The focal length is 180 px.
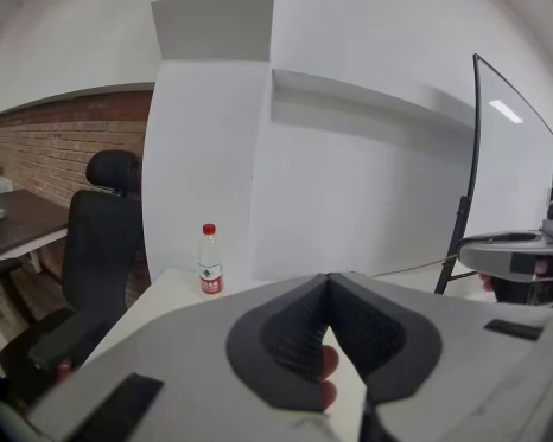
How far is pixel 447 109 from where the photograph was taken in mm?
419

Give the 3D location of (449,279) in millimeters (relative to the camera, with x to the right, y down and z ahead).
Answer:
(597, 243, 458)

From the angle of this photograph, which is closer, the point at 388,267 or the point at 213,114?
the point at 213,114

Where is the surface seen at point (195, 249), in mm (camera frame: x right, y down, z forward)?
(-274, 100, 607)

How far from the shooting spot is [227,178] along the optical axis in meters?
0.526

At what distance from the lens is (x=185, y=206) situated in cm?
56.5

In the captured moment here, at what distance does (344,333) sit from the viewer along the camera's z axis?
3.37 inches

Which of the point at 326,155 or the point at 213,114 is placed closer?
the point at 213,114

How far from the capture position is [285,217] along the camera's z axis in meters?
0.744

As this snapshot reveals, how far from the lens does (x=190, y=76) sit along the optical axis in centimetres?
44.1

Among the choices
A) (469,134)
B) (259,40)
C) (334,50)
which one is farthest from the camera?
(469,134)

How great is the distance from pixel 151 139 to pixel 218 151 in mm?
252

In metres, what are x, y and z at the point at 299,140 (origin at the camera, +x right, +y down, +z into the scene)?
(0.084, -0.315, 0.648)

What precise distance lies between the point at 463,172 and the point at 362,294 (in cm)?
115.3

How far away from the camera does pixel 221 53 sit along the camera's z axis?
1.324 feet

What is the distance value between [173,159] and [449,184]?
4.050ft

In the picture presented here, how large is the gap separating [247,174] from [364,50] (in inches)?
23.59

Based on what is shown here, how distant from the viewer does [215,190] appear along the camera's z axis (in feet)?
1.771

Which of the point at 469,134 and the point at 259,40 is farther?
the point at 469,134

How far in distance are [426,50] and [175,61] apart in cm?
97.2

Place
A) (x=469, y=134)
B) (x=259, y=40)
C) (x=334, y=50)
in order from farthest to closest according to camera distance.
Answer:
(x=469, y=134) → (x=334, y=50) → (x=259, y=40)

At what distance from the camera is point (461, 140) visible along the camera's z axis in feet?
1.886

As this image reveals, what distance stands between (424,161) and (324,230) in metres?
0.592
